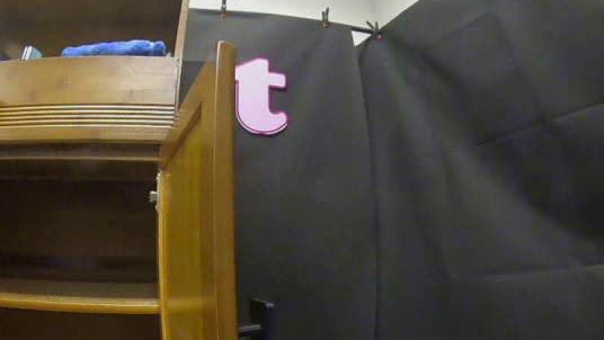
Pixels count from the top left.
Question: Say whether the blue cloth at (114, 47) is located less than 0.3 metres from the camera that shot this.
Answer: No

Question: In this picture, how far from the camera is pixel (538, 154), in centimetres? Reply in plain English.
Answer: Measured from the camera, pixel (538, 154) is 70.9 centimetres away.

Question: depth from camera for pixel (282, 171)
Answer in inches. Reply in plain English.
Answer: The estimated depth of pixel (282, 171) from the camera is 44.7 inches.

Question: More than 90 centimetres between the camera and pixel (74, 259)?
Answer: No

